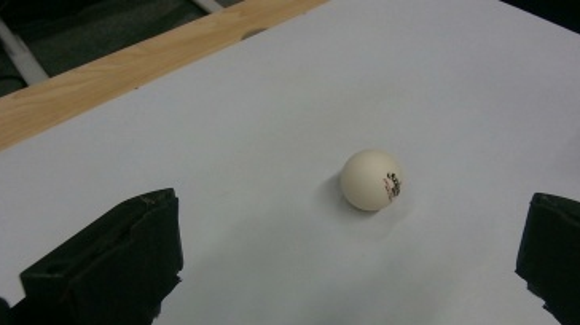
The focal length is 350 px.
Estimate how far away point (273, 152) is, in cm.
26.5
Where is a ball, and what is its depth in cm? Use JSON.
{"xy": [370, 180], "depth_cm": 21.2}
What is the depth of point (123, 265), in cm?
6.5
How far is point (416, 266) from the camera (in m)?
0.216
